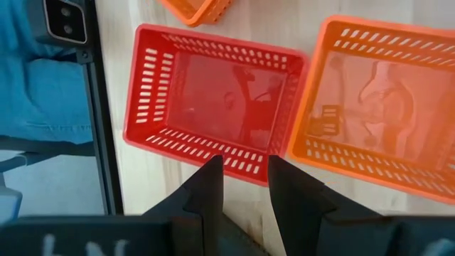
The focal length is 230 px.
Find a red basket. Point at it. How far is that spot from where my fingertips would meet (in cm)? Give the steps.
Where the fingertips would meet: at (249, 167), depth ≈ 10.9 cm
Red basket: at (214, 103), depth ≈ 25.9 cm
Ahead = object depth − fingertip depth = 25.9 − 10.9 = 15.0 cm
Right of the fingertips ≈ -2.4 cm
Down from the fingertips ≈ -4.6 cm
Straight-line distance = √(ahead² + right² + down²) = √(15.0² + (-2.4)² + (-4.6)²) = 15.9 cm
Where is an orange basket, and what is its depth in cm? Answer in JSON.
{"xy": [377, 99], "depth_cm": 21.6}
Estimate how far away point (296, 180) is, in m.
0.078
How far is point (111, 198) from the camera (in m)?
0.314
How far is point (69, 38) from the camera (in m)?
0.253
